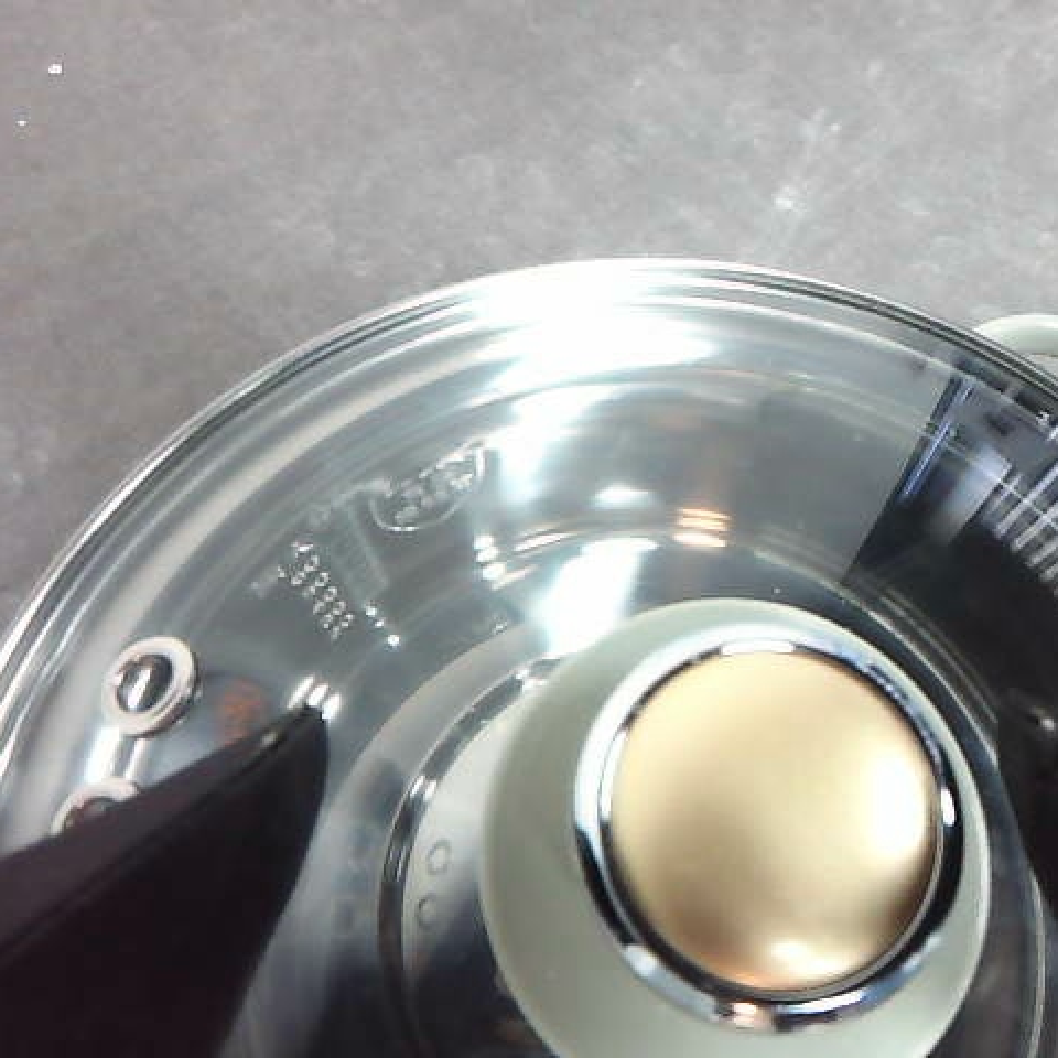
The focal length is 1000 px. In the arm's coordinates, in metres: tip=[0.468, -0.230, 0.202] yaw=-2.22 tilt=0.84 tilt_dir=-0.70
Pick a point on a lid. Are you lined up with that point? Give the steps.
Lid: at (395, 538)
Spot straight below the gripper: (663, 732)
Offset right in the picture ≈ -0.054 m
Offset up in the picture ≈ 0.062 m
Picture right, in the arm's axes = (cos(yaw), sin(yaw)) = (cos(-2.22), sin(-2.22)) = (-0.605, -0.797)
Picture up, in the arm's axes = (-sin(yaw), cos(yaw)) = (0.797, -0.605)
Move = offset right * picture right + offset up * picture up = -0.054 * (-0.605, -0.797) + 0.062 * (0.797, -0.605) = (0.082, 0.006) m
Goal = tip + move = (0.468, -0.230) + (0.082, 0.006) = (0.550, -0.224) m
Length of the move = sqrt(0.082^2 + 0.006^2) = 0.082 m
Lined up (within 0.02 m)? 0.082 >= 0.02, so no
